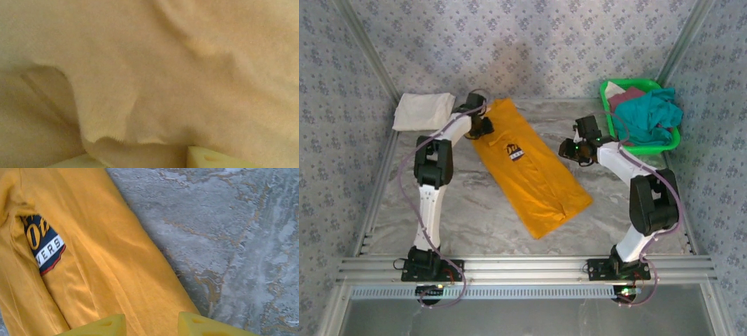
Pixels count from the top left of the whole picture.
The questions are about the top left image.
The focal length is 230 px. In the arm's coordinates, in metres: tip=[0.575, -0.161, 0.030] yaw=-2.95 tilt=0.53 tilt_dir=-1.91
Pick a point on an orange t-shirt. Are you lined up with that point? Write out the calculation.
Orange t-shirt: at (193, 39)
Going straight down, the gripper lands at: (152, 158)
Error right in the image ~ 0.013 m
Error up in the image ~ 0.048 m
Image right, in the arm's axes = (cos(yaw), sin(yaw)) = (cos(-2.95), sin(-2.95)) = (-0.982, -0.190)
Image up, in the arm's axes = (-sin(yaw), cos(yaw)) = (0.190, -0.982)
Move = error right * image right + error up * image up = 0.013 * (-0.982, -0.190) + 0.048 * (0.190, -0.982) = (-0.004, -0.050) m
Target = tip + move = (0.575, -0.161) + (-0.004, -0.050) = (0.571, -0.211) m
Length of the move = sqrt((-0.004)**2 + (-0.050)**2) = 0.050 m
Lined up (within 0.02 m)? 0.050 >= 0.02, so no
